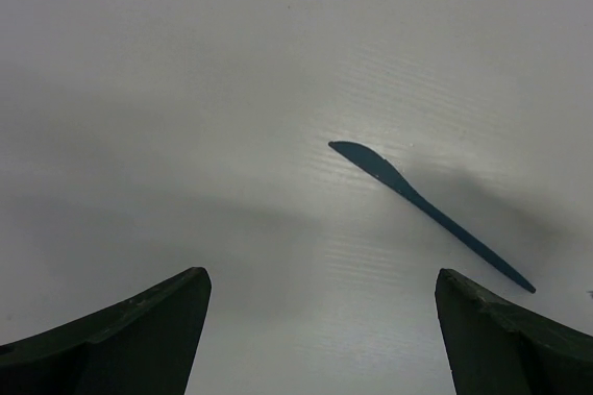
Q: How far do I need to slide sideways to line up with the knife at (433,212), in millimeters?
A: 72 millimetres to the right
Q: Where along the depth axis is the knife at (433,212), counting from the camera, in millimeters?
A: around 279 millimetres
